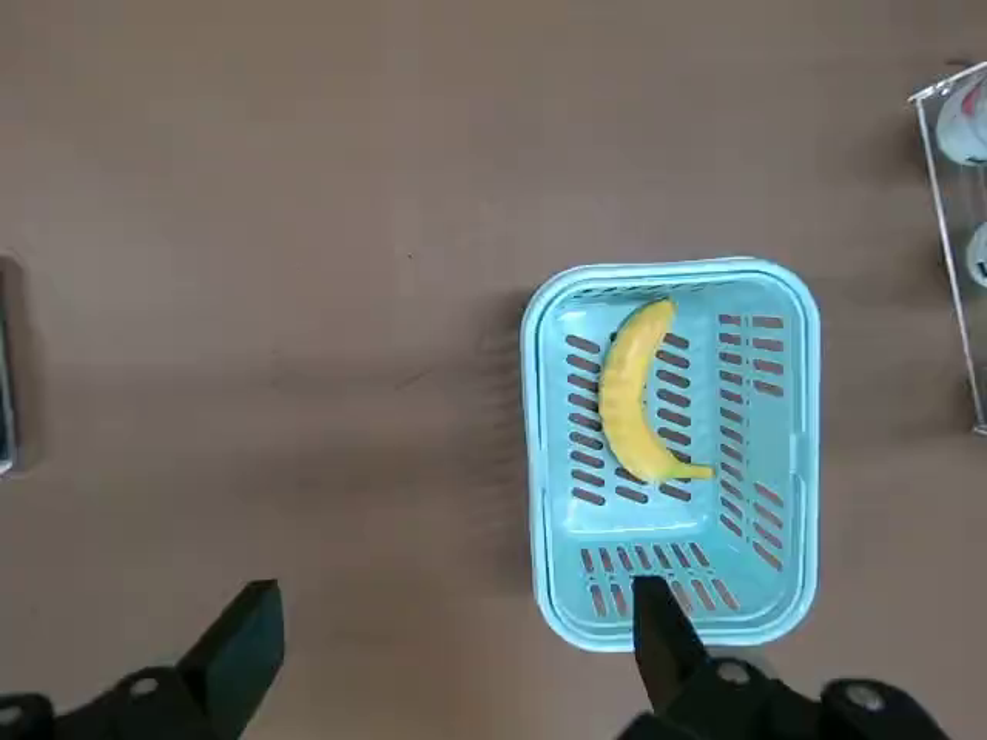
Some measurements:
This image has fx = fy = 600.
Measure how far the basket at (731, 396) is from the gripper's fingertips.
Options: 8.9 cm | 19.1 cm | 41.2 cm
41.2 cm
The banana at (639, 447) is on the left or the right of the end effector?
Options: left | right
right
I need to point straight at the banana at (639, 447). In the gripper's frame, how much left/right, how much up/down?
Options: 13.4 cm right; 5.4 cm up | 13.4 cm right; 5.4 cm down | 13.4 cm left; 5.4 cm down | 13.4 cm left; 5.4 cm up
13.4 cm right; 5.4 cm down
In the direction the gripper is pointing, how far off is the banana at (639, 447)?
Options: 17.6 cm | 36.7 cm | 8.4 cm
36.7 cm
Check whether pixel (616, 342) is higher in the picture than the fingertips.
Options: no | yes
yes
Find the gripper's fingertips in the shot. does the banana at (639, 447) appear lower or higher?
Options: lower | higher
higher
